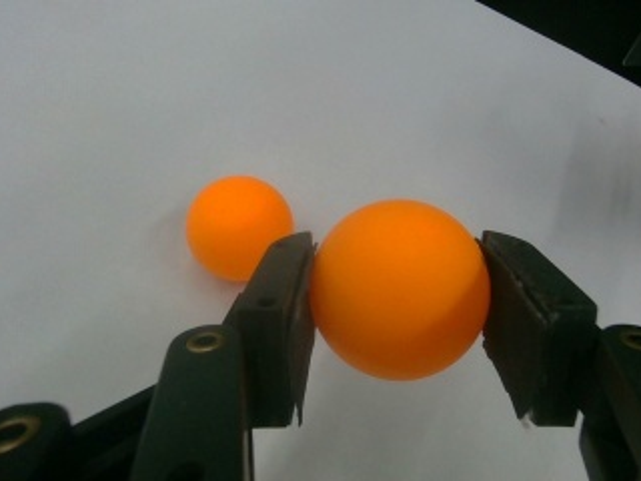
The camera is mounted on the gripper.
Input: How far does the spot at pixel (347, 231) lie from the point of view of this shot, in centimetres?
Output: 8.2
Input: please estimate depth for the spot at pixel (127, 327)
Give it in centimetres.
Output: 15.9
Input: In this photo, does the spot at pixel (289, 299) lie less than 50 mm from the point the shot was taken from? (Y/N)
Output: N.
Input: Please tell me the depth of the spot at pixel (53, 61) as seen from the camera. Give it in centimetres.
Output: 22.6
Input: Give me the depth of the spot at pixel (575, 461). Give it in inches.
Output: 6.4
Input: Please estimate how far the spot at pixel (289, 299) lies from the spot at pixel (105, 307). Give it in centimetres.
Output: 11.9
